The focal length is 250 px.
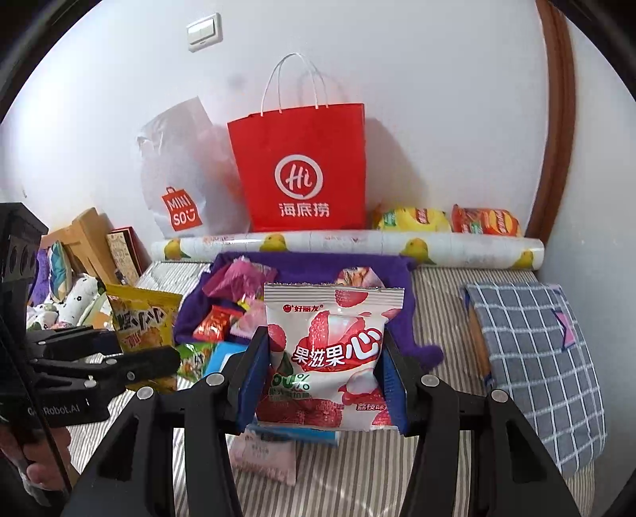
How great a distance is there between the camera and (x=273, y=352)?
0.343 feet

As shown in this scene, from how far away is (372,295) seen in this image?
0.11 m

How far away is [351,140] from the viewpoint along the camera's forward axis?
13.52 inches

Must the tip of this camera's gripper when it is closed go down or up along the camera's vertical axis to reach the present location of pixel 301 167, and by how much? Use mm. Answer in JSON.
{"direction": "up", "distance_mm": 208}

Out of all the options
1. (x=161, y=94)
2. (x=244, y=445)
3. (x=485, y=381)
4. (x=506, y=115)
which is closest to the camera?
(x=244, y=445)

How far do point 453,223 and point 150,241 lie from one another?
0.93m

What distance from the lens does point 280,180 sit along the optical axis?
40.7 cm

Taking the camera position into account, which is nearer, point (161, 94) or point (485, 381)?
point (485, 381)

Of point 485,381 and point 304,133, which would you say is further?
point 304,133

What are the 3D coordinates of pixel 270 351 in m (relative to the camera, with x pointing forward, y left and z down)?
(0.105, 0.024, 0.037)

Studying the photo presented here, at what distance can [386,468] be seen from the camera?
191mm

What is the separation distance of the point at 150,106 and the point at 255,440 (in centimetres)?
74.1

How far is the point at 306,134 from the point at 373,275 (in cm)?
24.3

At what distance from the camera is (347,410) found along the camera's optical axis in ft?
0.29

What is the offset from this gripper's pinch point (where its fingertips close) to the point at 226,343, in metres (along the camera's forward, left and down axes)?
(0.139, 0.116, 0.051)

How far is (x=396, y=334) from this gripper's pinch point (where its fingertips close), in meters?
0.20

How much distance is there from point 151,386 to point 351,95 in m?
0.53

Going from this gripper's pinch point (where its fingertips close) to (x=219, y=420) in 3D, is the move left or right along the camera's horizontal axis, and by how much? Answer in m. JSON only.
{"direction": "left", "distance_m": 0.033}

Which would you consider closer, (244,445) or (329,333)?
(329,333)

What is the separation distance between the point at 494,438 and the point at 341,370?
6.7 cm

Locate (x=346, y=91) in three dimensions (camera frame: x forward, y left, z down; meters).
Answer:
(0.386, -0.045, -0.350)

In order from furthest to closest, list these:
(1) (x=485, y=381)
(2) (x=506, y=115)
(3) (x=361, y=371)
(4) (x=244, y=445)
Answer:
(2) (x=506, y=115) > (1) (x=485, y=381) > (4) (x=244, y=445) > (3) (x=361, y=371)

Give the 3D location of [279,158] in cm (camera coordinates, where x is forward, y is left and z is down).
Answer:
(37.7, 7.3, -18.8)

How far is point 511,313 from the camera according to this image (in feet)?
0.94

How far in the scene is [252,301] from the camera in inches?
14.04

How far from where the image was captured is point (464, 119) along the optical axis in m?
0.38

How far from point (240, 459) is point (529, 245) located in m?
0.58
